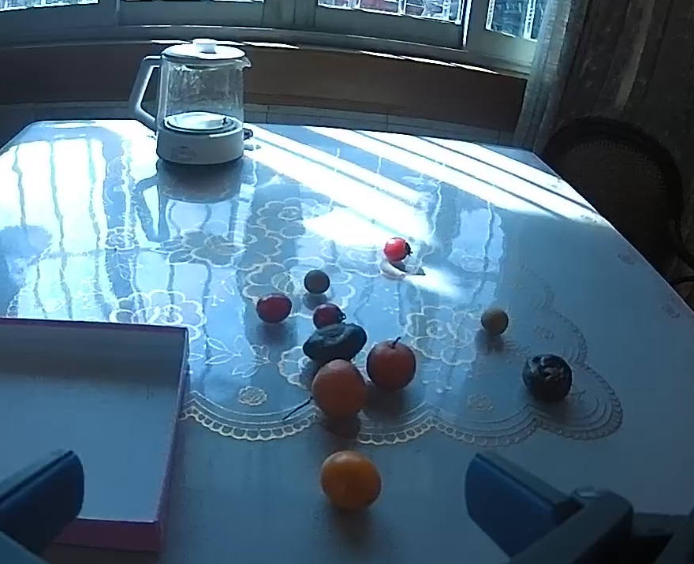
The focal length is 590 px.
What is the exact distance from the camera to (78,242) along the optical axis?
1.910ft

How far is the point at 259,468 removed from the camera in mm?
366

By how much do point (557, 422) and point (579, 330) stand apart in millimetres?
151

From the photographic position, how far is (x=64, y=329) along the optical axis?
1.375 ft

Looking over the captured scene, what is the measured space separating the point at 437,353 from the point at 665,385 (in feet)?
0.768

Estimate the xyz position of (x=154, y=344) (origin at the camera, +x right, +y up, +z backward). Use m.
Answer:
(-0.147, -0.047, -0.431)

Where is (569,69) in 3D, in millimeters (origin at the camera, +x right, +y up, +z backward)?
(543, 512, -1276)

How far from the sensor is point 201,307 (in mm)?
513

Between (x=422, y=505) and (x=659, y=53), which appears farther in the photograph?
(x=659, y=53)

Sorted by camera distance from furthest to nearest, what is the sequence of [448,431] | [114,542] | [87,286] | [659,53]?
[659,53], [87,286], [448,431], [114,542]

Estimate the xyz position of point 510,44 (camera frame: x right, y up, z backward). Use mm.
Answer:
(434, 614, -1395)

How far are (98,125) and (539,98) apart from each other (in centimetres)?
99.2

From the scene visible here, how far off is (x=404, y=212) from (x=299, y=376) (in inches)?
14.02

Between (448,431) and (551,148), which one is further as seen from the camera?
(551,148)

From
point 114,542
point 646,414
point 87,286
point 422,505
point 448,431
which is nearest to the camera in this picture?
point 114,542

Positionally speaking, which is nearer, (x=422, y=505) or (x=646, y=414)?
(x=422, y=505)

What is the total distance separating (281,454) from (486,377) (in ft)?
0.637

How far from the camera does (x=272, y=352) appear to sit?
472 mm

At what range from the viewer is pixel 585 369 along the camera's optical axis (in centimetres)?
50.6

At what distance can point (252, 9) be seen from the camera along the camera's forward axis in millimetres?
1333

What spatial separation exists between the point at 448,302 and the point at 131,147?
552mm

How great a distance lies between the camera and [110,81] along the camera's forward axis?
1.272 meters

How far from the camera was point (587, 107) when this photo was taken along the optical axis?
1361 mm
